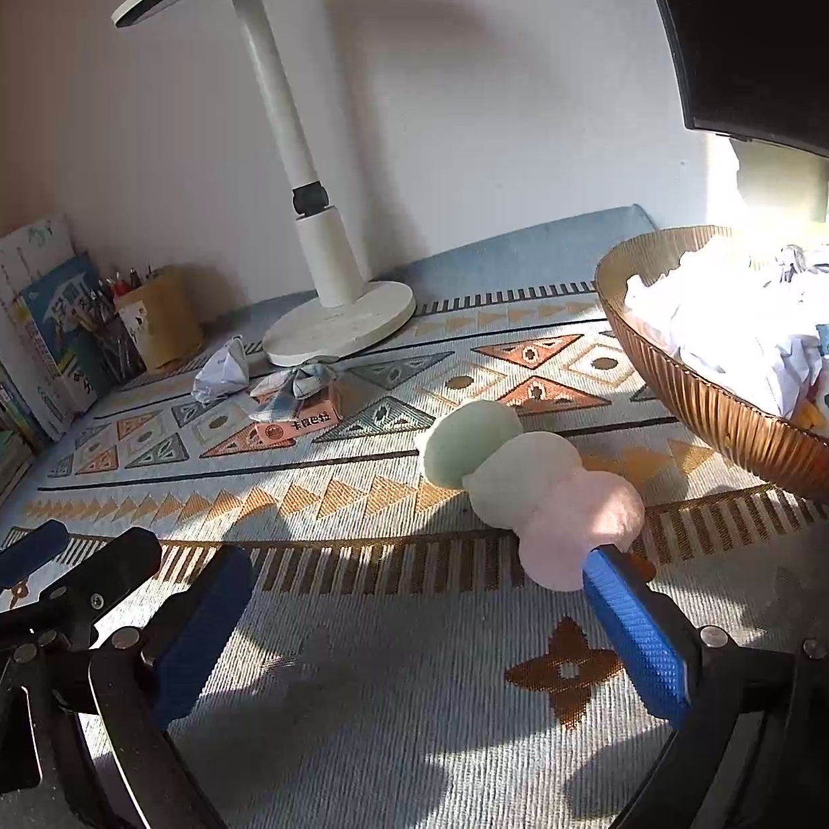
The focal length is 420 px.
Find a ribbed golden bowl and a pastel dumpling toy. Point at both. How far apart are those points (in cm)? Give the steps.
Ribbed golden bowl: at (718, 424), depth ≈ 12.0 cm
Pastel dumpling toy: at (509, 484), depth ≈ 16.5 cm
Offset in the image plane ≈ 7.4 cm
Depth offset = 16.5 - 12.0 = 4.5 cm
Distance = sqrt(offset in the image plane^2 + depth offset^2) = sqrt(7.4^2 + 4.5^2) = 8.7 cm
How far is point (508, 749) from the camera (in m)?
0.105
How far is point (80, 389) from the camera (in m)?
0.452
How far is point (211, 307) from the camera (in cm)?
50.7
